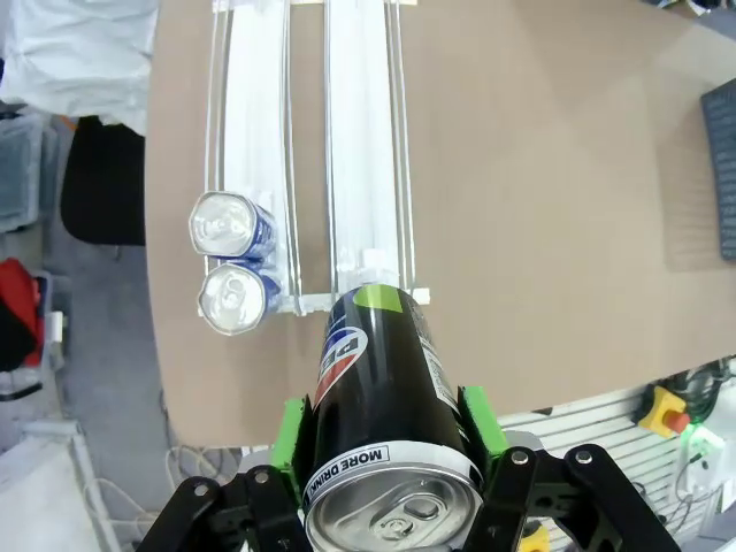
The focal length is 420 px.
(1) Please tell me the depth of the dispenser near [362, 138] as seen from the camera. A rough figure will do. Say it as you would aloud.
Solution: Forty-three centimetres.
(2) The spot at [143, 489] is less than 300 centimetres from camera, true?
Solution: Yes.
(3) Check: the spot at [643, 51] nearer than 80 centimetres to camera?
Solution: Yes.
(4) What depth would a depth sensor at the camera report for the spot at [385, 91]? A rough figure will do. Say it as you would aloud.
Solution: Forty-three centimetres.
(5) Need the closer of the spot at [392, 29] and the spot at [432, 501] to the camera.
Solution: The spot at [432, 501].
(6) How far is the spot at [196, 18] from where the picture was taken? A rough figure will do. Say it as you would aloud.
Solution: Forty-one centimetres.
(7) distance from the spot at [392, 29] to the dispenser near [362, 138]? A rough figure will do. Say it as you would aloud.
Solution: Fifteen centimetres.
(8) What is the depth value of the spot at [660, 200]? A rough figure will do. Say it as you would aloud.
Solution: Forty-eight centimetres.
